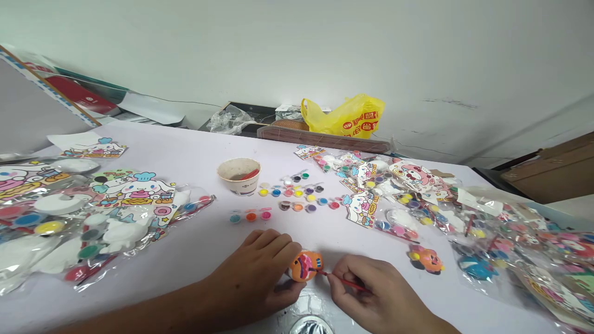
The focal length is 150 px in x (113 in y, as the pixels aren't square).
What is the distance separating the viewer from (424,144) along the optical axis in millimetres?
1120

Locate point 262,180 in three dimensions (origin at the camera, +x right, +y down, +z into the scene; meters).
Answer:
(-0.069, 0.046, 0.339)

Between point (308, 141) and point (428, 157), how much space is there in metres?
1.306

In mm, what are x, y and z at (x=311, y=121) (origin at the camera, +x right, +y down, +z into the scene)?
(75, -228, 573)

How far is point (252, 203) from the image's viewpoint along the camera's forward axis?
291 mm

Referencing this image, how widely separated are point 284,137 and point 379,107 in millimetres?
397

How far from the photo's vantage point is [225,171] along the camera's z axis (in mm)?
276

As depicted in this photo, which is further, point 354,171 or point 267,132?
point 267,132

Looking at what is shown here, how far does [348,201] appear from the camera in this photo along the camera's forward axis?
32.0cm

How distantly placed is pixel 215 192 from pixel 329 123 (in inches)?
18.88

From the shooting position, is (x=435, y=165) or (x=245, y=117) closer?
(x=435, y=165)

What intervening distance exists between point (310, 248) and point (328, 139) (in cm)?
36.3

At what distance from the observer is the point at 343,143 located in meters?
0.458

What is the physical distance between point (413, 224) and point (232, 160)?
398mm

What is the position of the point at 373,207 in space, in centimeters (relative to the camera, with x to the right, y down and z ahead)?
(17.4, 11.9, 31.3)

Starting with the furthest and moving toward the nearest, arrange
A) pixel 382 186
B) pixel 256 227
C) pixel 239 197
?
pixel 382 186 → pixel 239 197 → pixel 256 227

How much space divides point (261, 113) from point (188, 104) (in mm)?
529

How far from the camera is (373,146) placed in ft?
1.528

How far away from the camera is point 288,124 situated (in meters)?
0.650

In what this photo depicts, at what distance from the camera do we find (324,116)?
1.821ft

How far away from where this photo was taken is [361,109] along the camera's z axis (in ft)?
1.774

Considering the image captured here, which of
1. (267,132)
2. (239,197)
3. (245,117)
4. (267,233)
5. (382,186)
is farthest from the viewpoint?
(245,117)

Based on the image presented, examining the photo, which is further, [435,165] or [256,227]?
[435,165]
